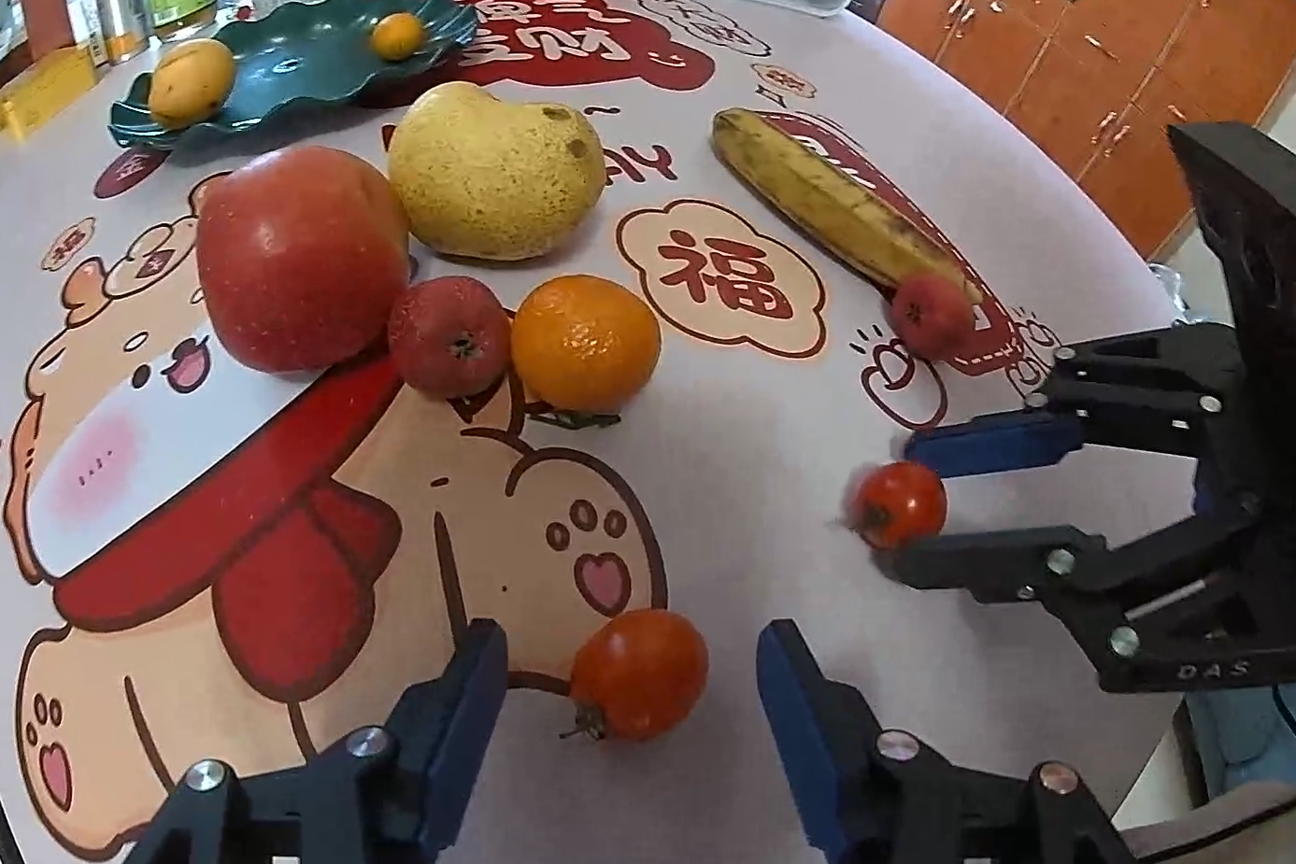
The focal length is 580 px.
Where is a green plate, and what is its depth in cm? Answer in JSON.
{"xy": [302, 64], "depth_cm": 24.0}
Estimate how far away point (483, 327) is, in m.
0.141
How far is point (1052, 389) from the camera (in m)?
0.144
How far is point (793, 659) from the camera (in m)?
0.100
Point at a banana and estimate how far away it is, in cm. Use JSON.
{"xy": [833, 200], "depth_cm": 20.0}
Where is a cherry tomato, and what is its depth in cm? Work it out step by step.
Position in the image: (641, 673)
Opposite edges: (571, 671), (707, 678)
Apparent size = √((707 − 571)² + (678 − 671)²) = 136 px
True size ≈ 2.8 cm
Distance = focal length × true size ÷ apparent size = 580 × 2.8 ÷ 136 = 11.9 cm
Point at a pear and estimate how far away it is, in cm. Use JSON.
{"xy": [491, 173], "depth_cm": 14.1}
